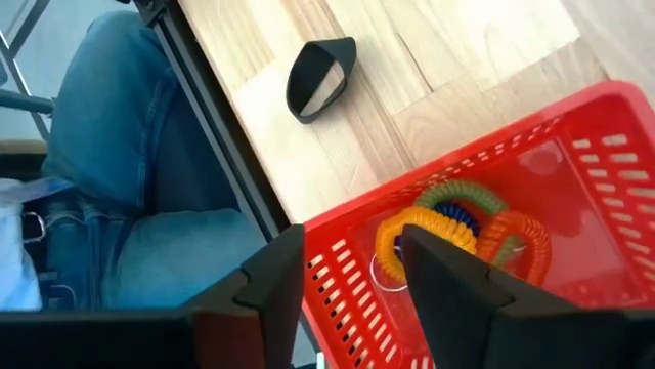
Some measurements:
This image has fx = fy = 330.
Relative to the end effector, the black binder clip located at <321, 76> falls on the left.
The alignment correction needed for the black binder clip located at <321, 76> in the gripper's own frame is 13 millimetres to the left and 45 millimetres up.
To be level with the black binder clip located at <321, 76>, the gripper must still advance 119 millimetres.
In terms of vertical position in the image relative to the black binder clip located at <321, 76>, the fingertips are further down.
